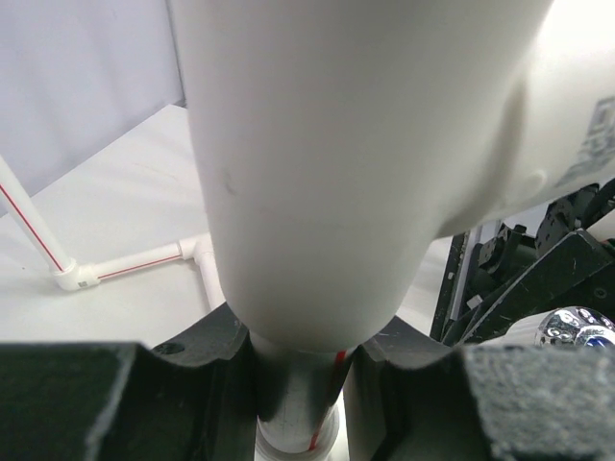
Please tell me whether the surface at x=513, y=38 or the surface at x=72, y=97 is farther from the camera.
surface at x=72, y=97
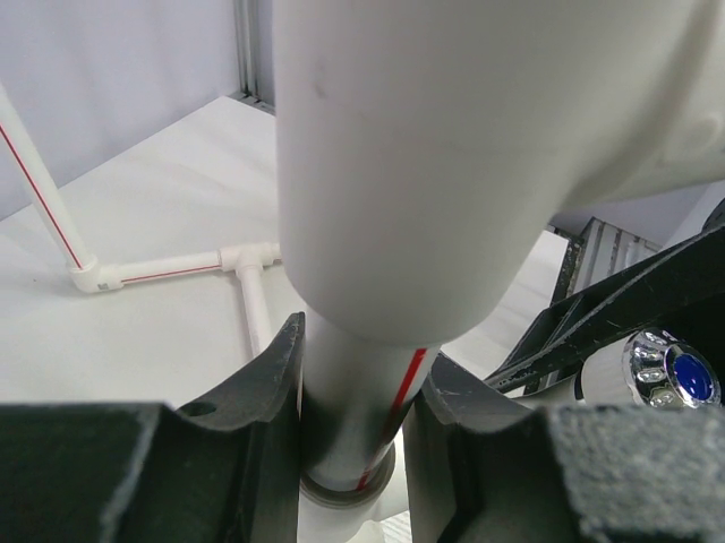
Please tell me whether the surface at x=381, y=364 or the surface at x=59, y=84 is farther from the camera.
surface at x=59, y=84
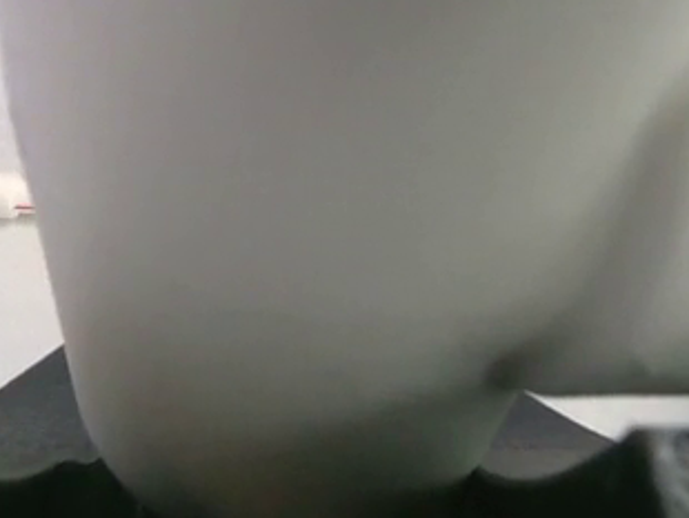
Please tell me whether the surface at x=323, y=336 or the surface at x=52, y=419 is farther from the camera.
surface at x=52, y=419
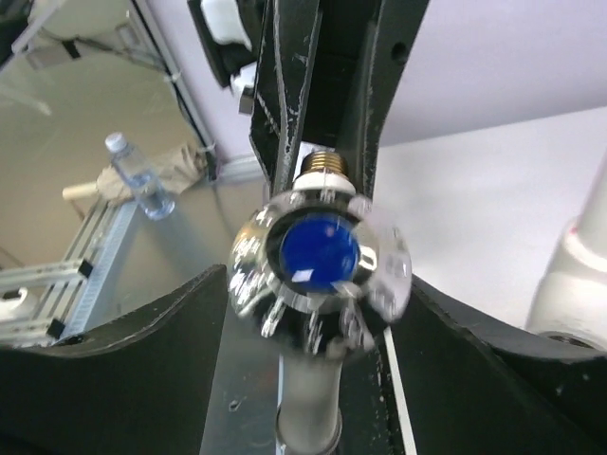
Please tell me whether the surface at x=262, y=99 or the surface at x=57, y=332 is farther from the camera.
surface at x=57, y=332
